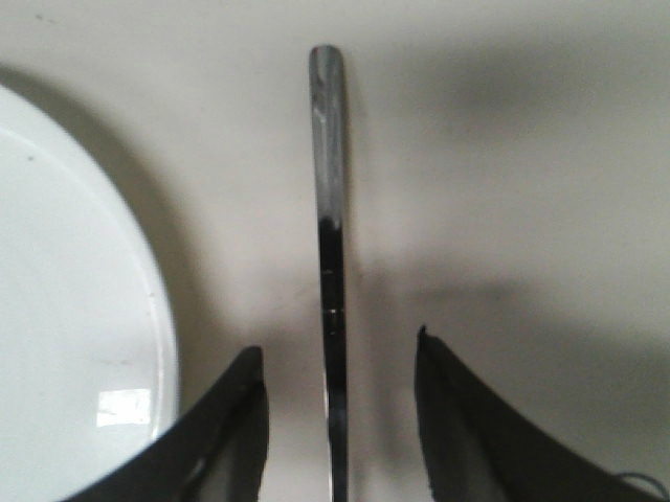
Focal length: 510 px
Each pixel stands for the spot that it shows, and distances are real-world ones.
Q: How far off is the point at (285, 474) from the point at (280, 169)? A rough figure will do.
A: Best guess: 9 centimeters.
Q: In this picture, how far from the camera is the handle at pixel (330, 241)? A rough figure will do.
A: The camera is 15 centimeters from the handle at pixel (330, 241).
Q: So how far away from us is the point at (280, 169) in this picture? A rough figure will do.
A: It's roughly 15 centimeters from the lens.
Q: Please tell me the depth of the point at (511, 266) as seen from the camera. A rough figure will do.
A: The point at (511, 266) sits about 14 centimeters away.
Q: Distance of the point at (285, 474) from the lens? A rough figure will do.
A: 15 centimeters.
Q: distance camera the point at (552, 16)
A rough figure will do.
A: Roughly 14 centimeters.
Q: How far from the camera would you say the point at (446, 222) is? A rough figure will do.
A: It's about 15 centimeters away.
